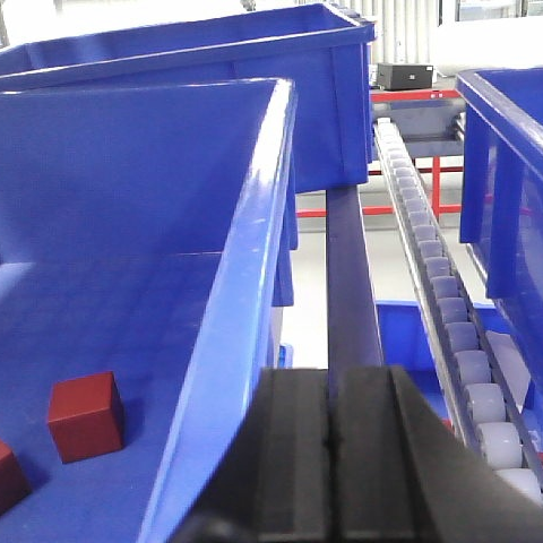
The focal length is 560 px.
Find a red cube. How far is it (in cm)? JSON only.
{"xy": [86, 407], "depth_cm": 32.1}
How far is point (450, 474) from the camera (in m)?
0.075
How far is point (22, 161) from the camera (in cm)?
52.8
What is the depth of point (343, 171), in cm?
66.7
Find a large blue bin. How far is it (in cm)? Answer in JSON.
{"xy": [312, 45], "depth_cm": 57.7}
